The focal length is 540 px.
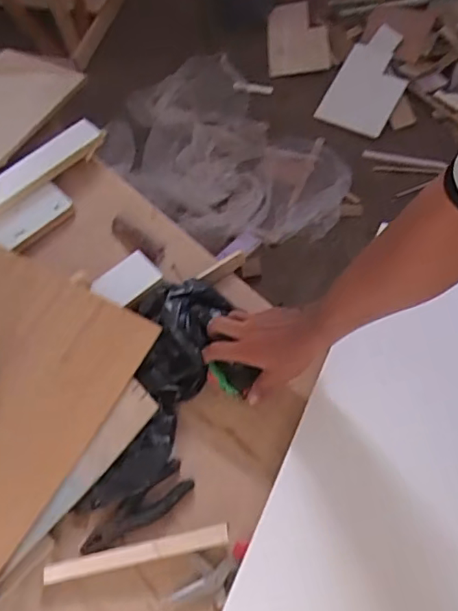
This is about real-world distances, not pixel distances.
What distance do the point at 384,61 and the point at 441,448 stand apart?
5.228ft

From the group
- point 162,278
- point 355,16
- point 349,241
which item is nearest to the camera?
point 162,278

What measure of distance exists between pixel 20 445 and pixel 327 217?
130.1 cm

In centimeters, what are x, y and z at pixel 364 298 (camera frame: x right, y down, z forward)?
(14.1, -0.7, 56.0)

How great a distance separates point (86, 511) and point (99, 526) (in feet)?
0.089

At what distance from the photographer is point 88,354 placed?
2.413 feet

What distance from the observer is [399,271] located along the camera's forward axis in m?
0.528

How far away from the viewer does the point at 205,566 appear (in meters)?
0.629

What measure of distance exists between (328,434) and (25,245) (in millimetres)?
527

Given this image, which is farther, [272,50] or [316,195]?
[272,50]

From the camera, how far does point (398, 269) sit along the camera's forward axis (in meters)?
0.527

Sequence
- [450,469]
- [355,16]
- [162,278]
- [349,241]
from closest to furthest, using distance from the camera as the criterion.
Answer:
[450,469] < [162,278] < [349,241] < [355,16]

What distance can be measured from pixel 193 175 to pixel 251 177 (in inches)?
8.46

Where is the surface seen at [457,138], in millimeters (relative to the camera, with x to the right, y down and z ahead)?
(755, -553, 1766)

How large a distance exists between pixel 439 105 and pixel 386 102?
17.4 centimetres

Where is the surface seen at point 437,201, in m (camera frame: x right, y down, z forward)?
(0.186, -0.093, 0.478)

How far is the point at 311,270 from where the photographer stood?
5.604 ft

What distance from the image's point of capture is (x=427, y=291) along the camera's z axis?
53.6 cm

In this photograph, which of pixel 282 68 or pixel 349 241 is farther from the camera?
pixel 282 68

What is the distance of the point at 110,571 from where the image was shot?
63.4 centimetres

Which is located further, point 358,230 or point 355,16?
point 355,16

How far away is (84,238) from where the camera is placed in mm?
834

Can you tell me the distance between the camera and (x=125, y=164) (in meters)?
1.870
